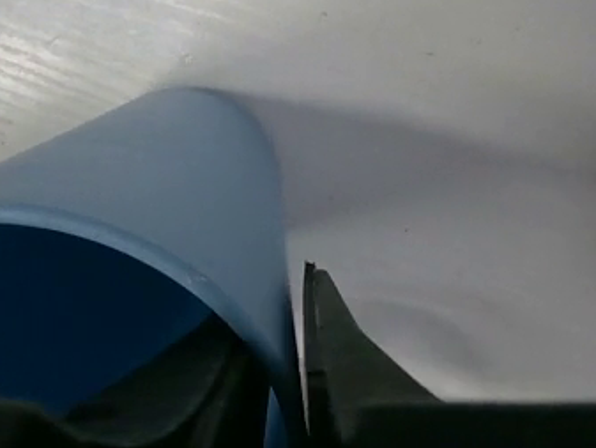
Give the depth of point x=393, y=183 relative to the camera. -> Maybe 0.221 meters.
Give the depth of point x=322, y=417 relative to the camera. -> Maybe 0.080 meters.
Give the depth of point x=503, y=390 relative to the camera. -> Maybe 0.245 meters.
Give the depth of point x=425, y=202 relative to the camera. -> Maybe 0.222 meters.
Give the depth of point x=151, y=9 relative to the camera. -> Maybe 0.214 meters.
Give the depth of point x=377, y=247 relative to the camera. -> Maybe 0.232 meters.
